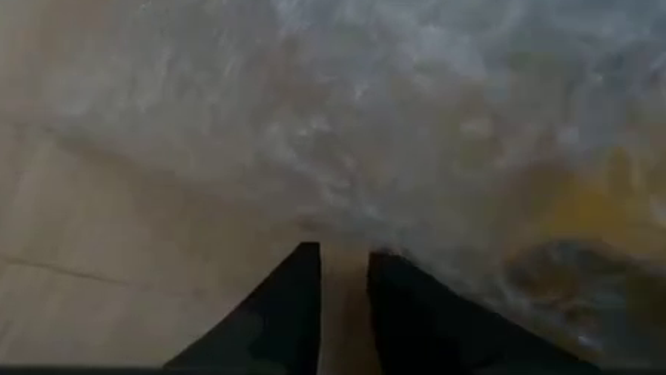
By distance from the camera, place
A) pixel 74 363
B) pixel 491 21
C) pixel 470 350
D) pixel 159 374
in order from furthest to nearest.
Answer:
pixel 491 21 > pixel 74 363 > pixel 470 350 > pixel 159 374

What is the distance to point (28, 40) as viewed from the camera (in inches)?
4.24

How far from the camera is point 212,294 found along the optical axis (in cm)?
9.8

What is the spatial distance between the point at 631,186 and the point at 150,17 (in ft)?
0.40

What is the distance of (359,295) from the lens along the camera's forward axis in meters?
0.10

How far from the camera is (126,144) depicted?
10.5 centimetres

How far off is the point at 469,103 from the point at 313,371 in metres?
0.07

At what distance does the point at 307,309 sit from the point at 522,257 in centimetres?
5.5

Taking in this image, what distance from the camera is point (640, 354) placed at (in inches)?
4.12

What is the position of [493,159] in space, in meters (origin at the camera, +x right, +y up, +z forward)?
(0.037, 0.007, 0.114)

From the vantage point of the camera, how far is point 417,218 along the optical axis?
0.354 ft

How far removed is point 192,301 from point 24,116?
2.23 inches

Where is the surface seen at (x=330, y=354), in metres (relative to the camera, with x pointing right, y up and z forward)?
(-0.001, -0.034, 0.097)

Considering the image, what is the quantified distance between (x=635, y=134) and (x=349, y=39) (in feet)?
0.24

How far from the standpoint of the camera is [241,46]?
0.11 m

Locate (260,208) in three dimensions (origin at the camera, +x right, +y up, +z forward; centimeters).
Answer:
(-1.6, -0.5, 10.6)

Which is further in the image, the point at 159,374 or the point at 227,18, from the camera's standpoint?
the point at 227,18

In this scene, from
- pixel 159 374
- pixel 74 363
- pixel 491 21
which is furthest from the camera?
pixel 491 21

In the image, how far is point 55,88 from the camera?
10.5 centimetres

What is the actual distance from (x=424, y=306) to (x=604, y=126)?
0.255 ft

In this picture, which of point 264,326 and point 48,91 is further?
point 48,91

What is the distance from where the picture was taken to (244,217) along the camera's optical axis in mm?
104

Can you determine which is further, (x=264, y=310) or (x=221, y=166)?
(x=221, y=166)
